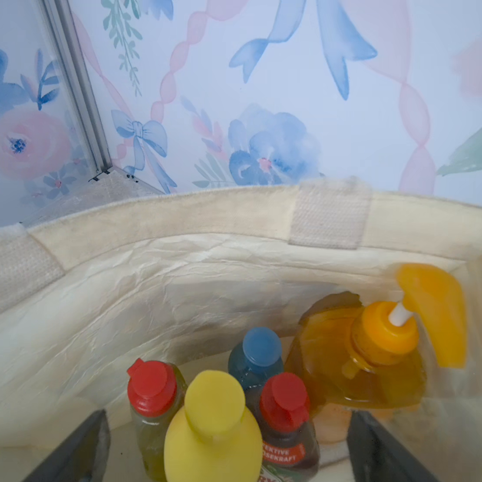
If the aim is to nudge the small blue bottle at pixel (255, 362) so it ends up further from the yellow-capped orange plastic bottle at pixel (353, 355), should the gripper contact the small blue bottle at pixel (255, 362) on its left or right side from the camera's perspective? -> right
If the yellow-capped orange plastic bottle at pixel (353, 355) slides left in the image, does the sideways gap between it and the small blue bottle at pixel (255, 362) get smaller? -> yes
